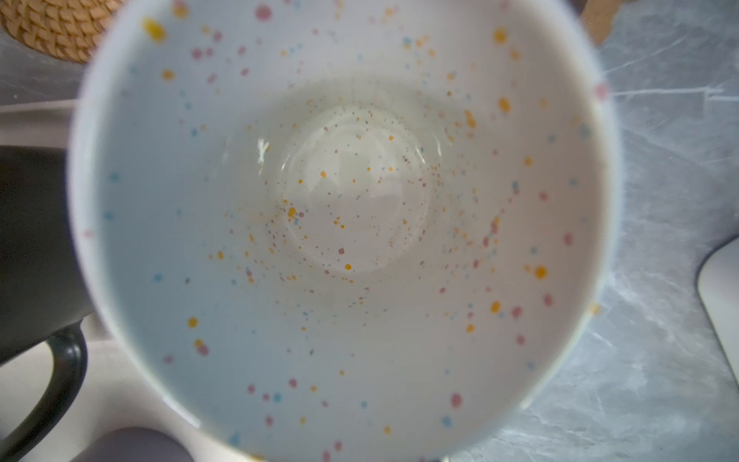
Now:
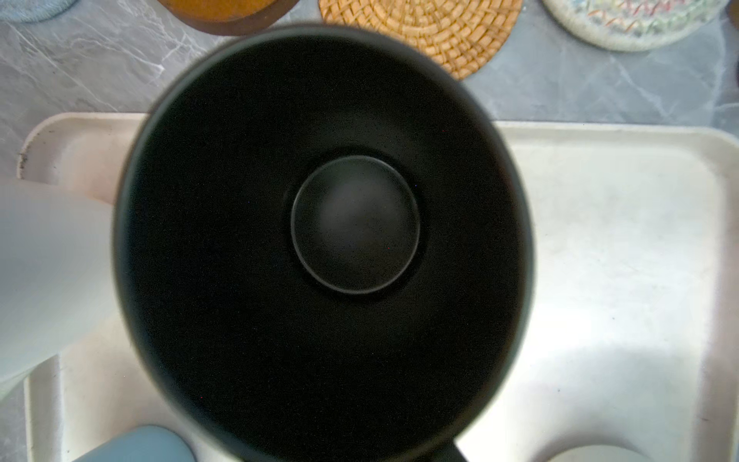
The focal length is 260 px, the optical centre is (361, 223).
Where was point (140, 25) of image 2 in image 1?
out of view
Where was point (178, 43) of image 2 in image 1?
out of view
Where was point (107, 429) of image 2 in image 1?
out of view
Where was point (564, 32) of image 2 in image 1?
out of view
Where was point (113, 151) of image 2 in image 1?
out of view
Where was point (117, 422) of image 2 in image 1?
out of view
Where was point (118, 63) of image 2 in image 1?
out of view
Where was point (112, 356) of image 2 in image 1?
out of view
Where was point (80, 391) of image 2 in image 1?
out of view
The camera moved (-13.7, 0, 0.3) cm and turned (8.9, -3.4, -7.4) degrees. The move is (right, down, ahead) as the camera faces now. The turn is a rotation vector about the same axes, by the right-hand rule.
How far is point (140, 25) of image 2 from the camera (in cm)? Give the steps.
Match in image 1: out of view, so can't triangulate
Estimated depth ≈ 15.0 cm
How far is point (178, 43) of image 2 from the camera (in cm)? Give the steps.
Match in image 1: out of view, so can't triangulate
Estimated depth ≈ 14.9 cm
